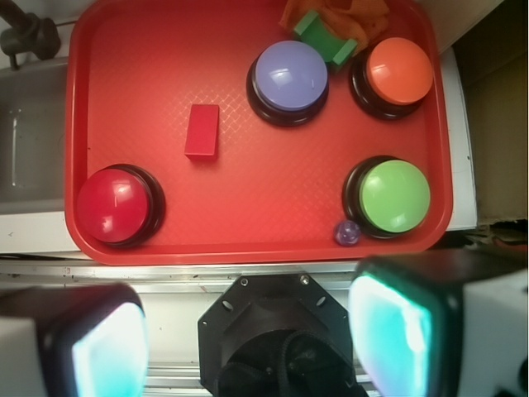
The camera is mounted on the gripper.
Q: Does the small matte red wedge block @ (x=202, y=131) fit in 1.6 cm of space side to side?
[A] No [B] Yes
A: A
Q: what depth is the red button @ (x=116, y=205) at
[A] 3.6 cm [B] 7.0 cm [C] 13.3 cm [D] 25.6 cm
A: D
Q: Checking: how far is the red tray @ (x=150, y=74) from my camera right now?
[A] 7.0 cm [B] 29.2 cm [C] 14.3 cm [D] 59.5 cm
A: B
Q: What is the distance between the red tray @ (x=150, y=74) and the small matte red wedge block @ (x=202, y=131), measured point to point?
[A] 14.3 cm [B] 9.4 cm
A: B
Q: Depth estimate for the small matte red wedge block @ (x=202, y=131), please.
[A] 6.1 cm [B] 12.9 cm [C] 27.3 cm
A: C
